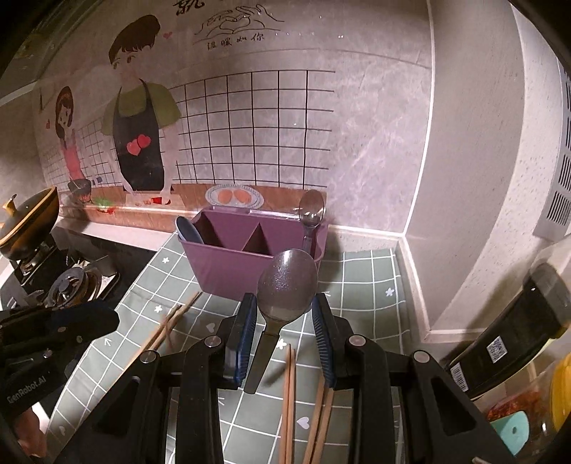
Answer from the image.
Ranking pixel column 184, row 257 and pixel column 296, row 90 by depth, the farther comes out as pixel column 184, row 257.
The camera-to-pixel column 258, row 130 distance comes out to 30.4 centimeters.
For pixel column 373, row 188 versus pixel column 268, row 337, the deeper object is pixel column 373, row 188.
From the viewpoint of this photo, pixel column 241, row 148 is 32.7 centimeters away.
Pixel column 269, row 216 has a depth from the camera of 31.1 centimeters.
